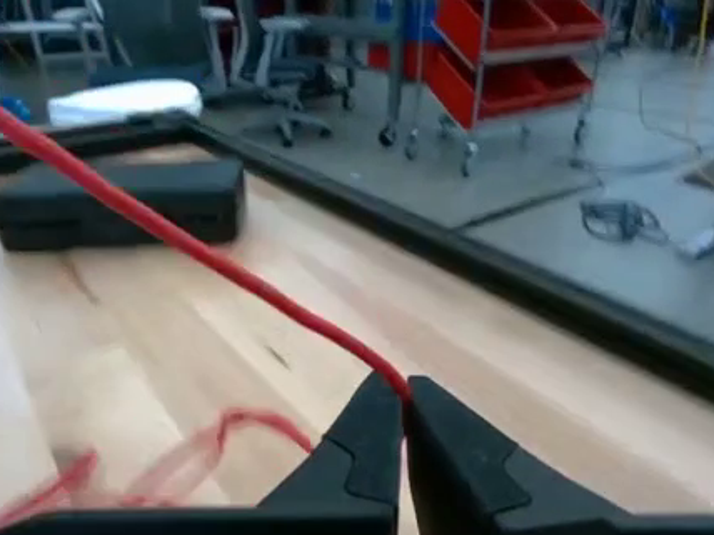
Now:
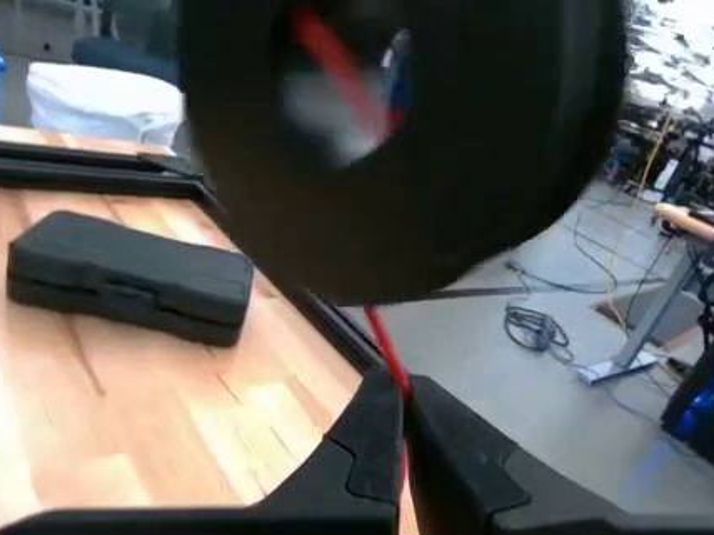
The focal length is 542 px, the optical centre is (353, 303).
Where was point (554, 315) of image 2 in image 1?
[637, 199]
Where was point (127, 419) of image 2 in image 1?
[125, 319]
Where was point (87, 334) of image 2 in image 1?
[82, 262]
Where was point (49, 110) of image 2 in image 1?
hidden
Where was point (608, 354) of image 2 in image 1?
[708, 222]
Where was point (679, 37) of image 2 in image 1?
out of view
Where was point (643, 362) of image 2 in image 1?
out of view
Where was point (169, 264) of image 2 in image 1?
[149, 177]
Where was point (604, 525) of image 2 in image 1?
on the gripper
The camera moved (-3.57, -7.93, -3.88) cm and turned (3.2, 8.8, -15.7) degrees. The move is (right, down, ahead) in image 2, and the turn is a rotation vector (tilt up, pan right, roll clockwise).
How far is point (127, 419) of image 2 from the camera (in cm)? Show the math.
In image 1: (125, 319)
Lens distortion: small
Without the rotation = (125, 319) rotated by (-3.2, -8.8, 15.7) degrees = (21, 272)
Disparity in y = 272 - 419 = -147 px
Pixels from centre = 272 - 303 = -31 px
Depth = (focal length · move down - pixels from centre · move ahead) / disparity = (542 · (-7.93) - (-31) · (-3.88)) / (-147) = (-4298.06 - 120.28) / (-147) = -4418.34 / (-147) = 30.1 cm
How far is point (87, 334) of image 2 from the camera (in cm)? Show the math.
In image 1: (82, 262)
Lens distortion: small
Without the rotation = (82, 262) rotated by (-3.2, -8.8, 15.7) degrees = (-8, 200)
Disparity in y = 200 - 334 = -134 px
Pixels from centre = 200 - 303 = -103 px
Depth = (focal length · move down - pixels from centre · move ahead) / disparity = (542 · (-7.93) - (-103) · (-3.88)) / (-134) = (-4298.06 - 399.64) / (-134) = -4697.7 / (-134) = 35.1 cm
